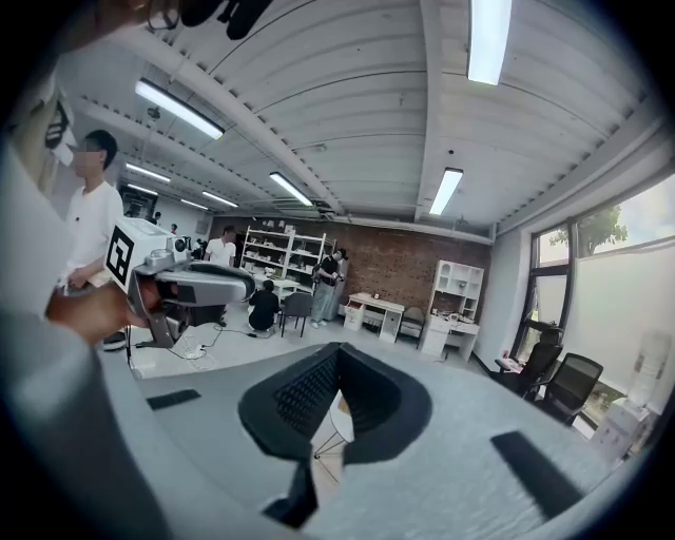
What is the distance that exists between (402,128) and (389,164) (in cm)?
68.9

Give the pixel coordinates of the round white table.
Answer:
(338,418)

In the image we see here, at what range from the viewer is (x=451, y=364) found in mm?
2291

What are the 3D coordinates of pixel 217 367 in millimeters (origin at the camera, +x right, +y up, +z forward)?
(-1289, -1080, 1299)

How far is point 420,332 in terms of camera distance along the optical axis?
3.043 m

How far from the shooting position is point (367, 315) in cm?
375.3

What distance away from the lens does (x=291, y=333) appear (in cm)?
262.8

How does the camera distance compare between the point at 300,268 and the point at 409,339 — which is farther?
the point at 300,268

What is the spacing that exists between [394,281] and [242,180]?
14.798 feet

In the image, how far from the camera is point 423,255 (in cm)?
346.1

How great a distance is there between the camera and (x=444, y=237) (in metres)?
3.286

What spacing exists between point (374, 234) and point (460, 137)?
2.866 m

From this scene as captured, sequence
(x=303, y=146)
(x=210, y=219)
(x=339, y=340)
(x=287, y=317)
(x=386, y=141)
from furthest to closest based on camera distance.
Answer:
(x=210, y=219), (x=287, y=317), (x=339, y=340), (x=303, y=146), (x=386, y=141)

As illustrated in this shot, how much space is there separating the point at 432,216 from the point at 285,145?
330.2 centimetres

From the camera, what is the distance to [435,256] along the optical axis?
132.02 inches

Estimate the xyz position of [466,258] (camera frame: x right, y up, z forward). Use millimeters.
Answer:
(2912, 178, 3058)

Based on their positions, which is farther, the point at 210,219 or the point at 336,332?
the point at 210,219

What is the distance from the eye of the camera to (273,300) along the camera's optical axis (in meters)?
2.287
